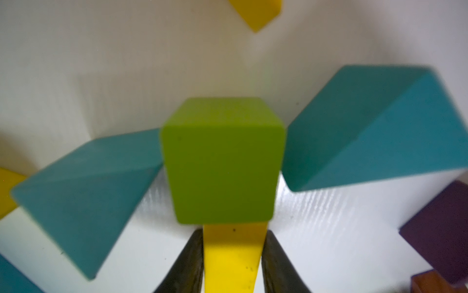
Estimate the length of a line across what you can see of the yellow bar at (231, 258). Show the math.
Actual size: about 2.8 cm
Edge pixels: (204, 259), (260, 257)
Size in pixels = sqrt((260 - 204)^2 + (259 - 257)^2) = 56 px
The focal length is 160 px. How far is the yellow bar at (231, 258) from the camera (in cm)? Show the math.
Distance = focal length * actual size / size in pixels = 160 * 2.8 / 56 = 8.0 cm
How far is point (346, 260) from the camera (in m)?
0.116
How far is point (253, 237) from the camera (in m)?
0.076
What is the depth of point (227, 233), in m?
0.074
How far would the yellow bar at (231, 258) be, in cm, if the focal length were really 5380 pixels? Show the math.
Distance = focal length * actual size / size in pixels = 5380 * 2.8 / 56 = 269.0 cm
